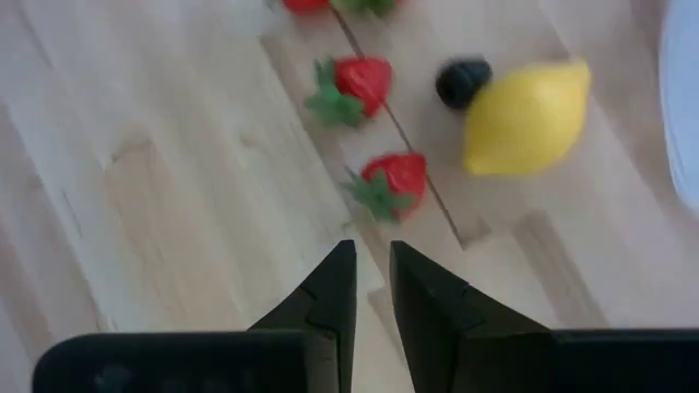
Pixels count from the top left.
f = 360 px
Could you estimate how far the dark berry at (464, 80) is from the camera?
16 cm.
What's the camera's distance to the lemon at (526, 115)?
14 cm.
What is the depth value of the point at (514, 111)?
14 cm.
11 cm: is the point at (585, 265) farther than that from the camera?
Yep.
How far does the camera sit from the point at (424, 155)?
18 cm.
